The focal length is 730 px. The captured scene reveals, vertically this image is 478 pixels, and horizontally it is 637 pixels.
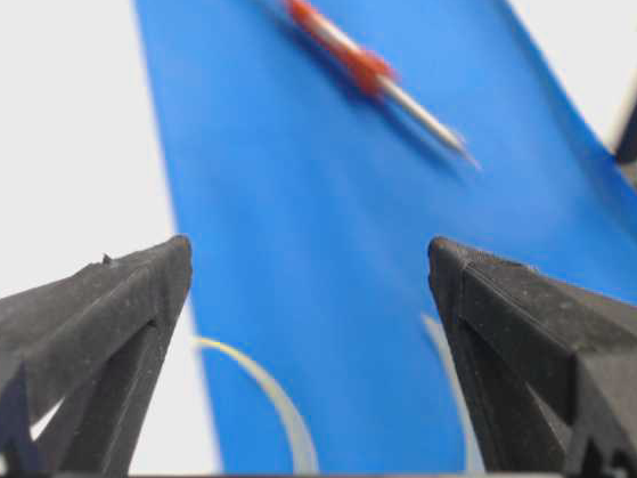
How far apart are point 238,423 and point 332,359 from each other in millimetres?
58

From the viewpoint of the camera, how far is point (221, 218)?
42.6 cm

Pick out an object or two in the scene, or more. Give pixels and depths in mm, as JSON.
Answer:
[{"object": "solder", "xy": [278, 397], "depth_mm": 369}, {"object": "iron", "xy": [368, 67], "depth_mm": 471}]

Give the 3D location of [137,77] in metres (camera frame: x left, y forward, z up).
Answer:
(0.122, 0.485, 0.109)

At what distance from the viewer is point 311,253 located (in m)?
0.416

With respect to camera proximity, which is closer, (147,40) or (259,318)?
(259,318)

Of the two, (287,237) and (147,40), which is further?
(147,40)

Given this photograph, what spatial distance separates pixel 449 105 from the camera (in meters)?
0.479

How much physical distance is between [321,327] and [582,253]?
15.7cm

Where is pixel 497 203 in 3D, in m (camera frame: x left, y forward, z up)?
(-0.107, 0.437, 0.021)

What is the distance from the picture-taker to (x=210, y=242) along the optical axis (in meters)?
0.417

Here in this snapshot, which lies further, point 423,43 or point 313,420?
point 423,43

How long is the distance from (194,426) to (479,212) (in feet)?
0.671

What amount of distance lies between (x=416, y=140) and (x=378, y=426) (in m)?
0.189

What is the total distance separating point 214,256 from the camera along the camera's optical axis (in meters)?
0.413

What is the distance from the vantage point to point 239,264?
41.1 centimetres

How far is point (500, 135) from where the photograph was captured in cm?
46.7

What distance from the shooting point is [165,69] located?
19.30 inches
